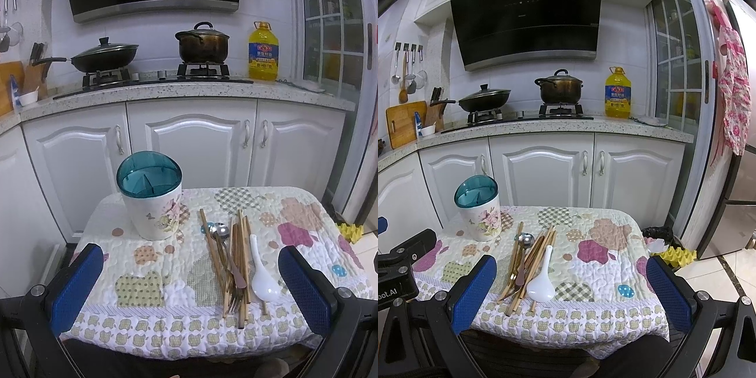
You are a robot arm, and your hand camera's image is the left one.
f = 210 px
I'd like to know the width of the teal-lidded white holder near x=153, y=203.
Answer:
Approximately 0.105 m.
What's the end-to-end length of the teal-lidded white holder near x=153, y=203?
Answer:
Approximately 0.182 m.
